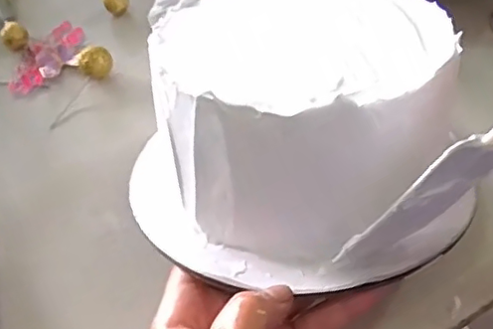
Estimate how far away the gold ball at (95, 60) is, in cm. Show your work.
Endpoints: (77, 63), (113, 64)
Physical span: about 2.6 cm
Apparent span = sqrt((113 - 77)^2 + (64 - 63)^2) = 36 px
Focal length: about 580 px
Distance = focal length * physical span / apparent span = 580 * 2.6 / 36 = 41.9 cm
